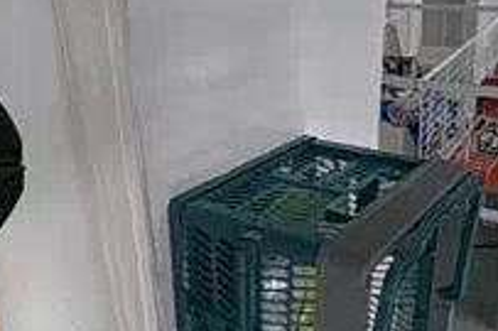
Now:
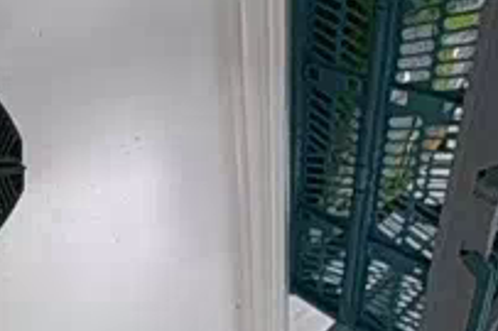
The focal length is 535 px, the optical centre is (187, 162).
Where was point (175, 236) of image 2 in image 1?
out of view
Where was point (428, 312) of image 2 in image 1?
out of view
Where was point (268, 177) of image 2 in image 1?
out of view
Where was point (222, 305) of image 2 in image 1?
out of view
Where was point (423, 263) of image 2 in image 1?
out of view
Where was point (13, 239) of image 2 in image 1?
out of view
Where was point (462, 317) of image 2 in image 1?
out of view
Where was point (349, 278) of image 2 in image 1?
out of view
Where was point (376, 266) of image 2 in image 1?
out of view
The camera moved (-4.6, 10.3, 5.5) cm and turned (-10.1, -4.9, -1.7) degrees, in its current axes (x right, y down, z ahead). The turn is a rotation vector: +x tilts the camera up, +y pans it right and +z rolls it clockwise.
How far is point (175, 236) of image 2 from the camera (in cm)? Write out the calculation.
In image 1: out of view, so can't triangulate
Estimated depth ≈ 35.3 cm
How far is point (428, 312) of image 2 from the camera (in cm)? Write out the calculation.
In image 1: out of view, so can't triangulate
Estimated depth ≈ 36.7 cm
